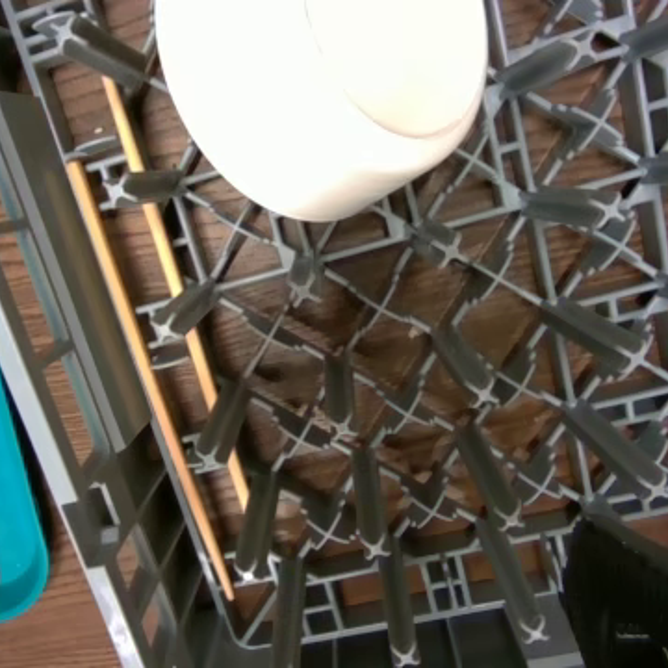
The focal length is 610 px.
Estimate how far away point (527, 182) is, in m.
0.27
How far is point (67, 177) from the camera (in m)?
0.28
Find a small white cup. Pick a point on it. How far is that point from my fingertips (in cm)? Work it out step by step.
Where the fingertips would meet: at (278, 553), depth ≈ 9.5 cm
Small white cup: at (327, 86), depth ≈ 17.2 cm
Ahead = object depth - fingertip depth = 17.2 - 9.5 = 7.7 cm
Right of the fingertips ≈ 1.4 cm
Down from the fingertips ≈ -10.5 cm
Straight-line distance = sqrt(ahead^2 + right^2 + down^2) = sqrt(7.7^2 + 1.4^2 + (-10.5)^2) = 13.1 cm
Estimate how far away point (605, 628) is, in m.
0.09
